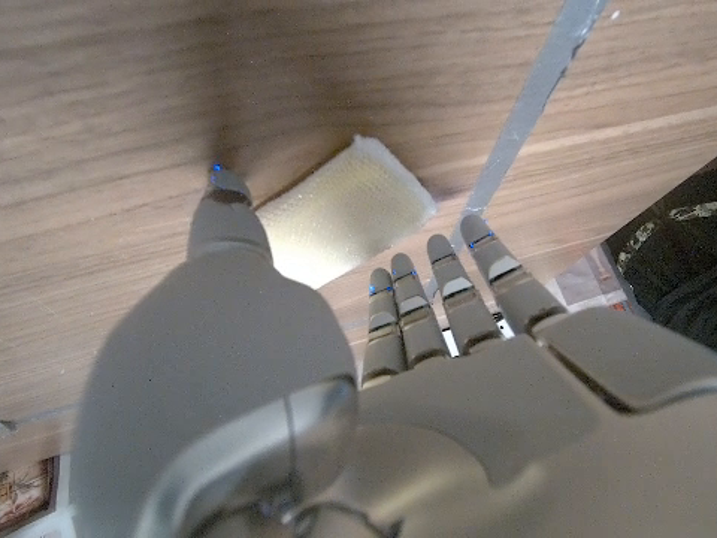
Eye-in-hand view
Q: How far does point (522,157) lie from the point of view of this shot?
A: 18.1 centimeters.
Q: Find the depth of point (11,102).
A: 10.0 centimeters.
Q: Could you check which is nearer to the camera, point (132,205) or point (345,265)?
A: Point (132,205).
Q: how far away is point (353,90) from the camera in this shot
A: 12.0 centimeters.
